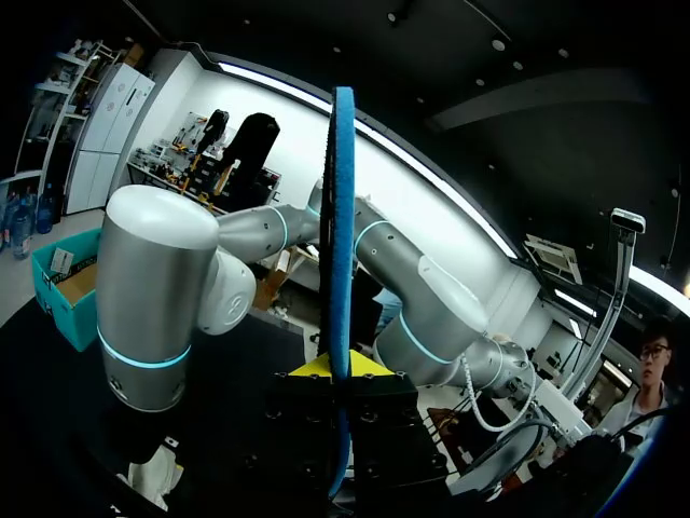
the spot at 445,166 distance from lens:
294cm.
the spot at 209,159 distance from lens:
221cm.
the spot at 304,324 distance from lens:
272cm.
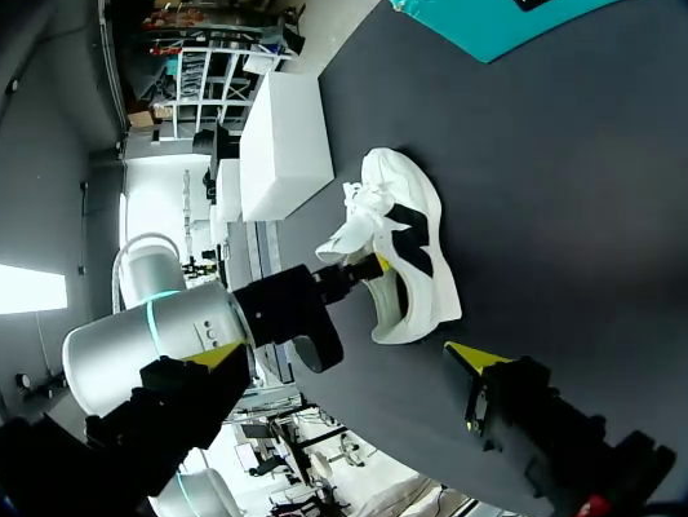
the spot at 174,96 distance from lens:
281cm.
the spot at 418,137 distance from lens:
37cm.
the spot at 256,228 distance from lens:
133cm.
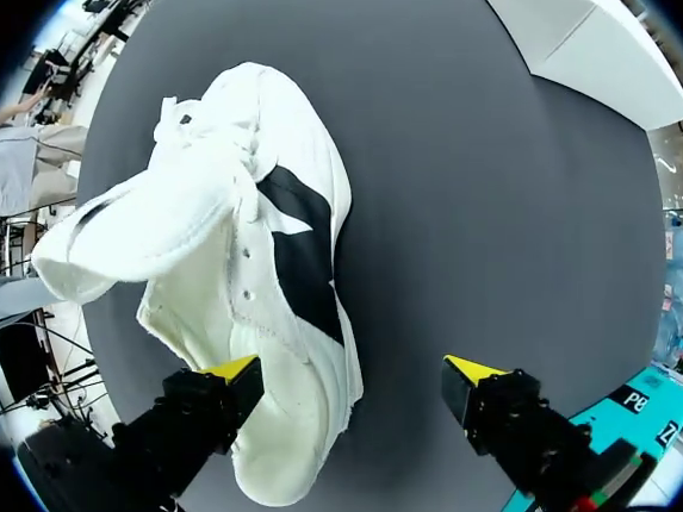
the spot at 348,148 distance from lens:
18cm.
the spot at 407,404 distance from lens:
18cm.
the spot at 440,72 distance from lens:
17cm.
